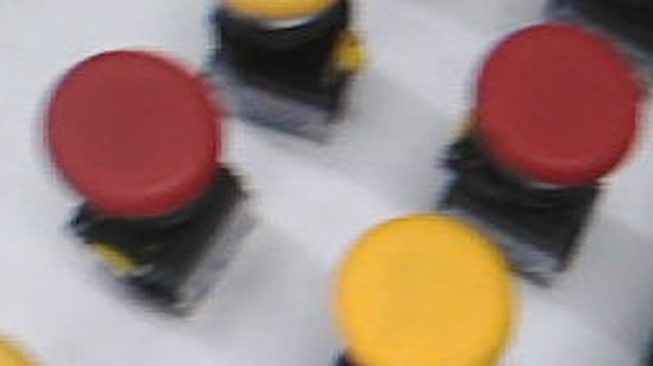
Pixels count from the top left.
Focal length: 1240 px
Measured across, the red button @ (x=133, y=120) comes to 3.5 centimetres.
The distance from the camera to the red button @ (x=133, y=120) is 26.0 centimetres.
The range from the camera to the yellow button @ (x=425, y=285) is 25.5 centimetres.
